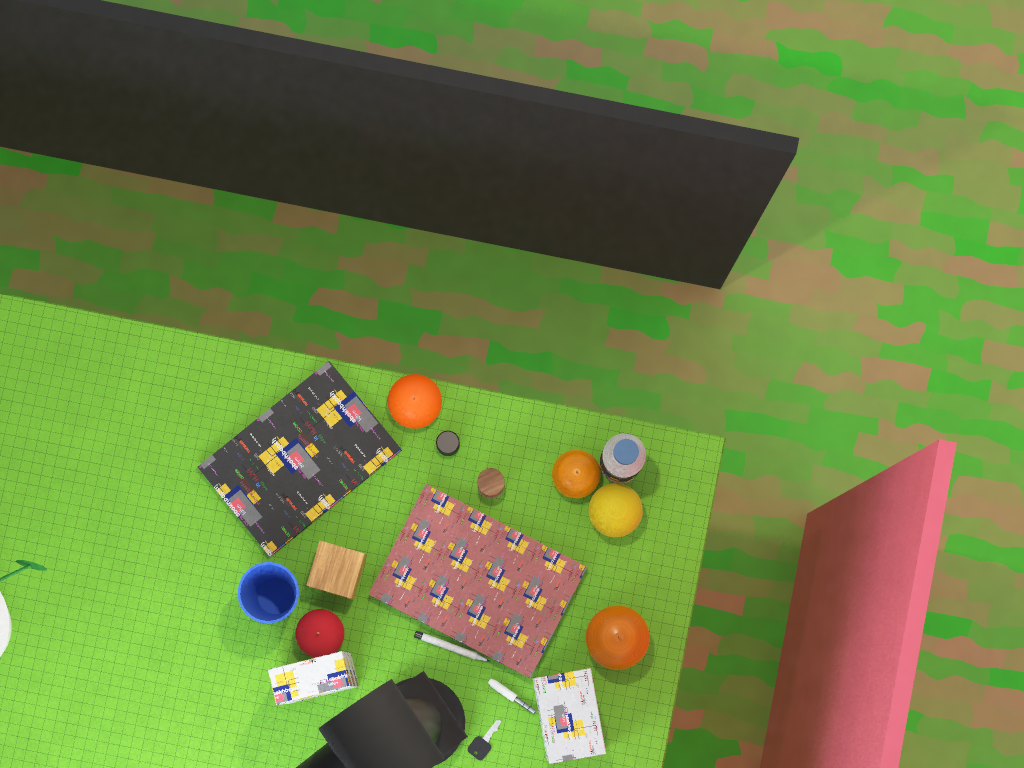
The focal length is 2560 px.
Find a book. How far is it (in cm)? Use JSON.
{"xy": [477, 580], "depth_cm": 314.1}
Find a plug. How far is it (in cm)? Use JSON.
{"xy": [510, 695], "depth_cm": 313.5}
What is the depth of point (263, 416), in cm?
317.1
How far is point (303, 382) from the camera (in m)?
3.176
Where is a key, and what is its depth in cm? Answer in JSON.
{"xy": [482, 743], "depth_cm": 313.5}
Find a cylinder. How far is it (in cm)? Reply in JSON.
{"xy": [448, 443], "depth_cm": 315.1}
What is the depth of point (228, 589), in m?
3.158
